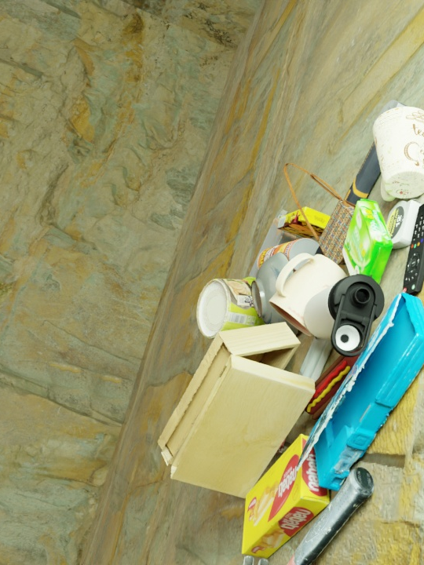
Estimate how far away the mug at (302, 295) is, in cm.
106.5
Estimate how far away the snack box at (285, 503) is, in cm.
97.9
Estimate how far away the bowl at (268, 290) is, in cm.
123.4
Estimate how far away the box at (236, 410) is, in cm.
103.0
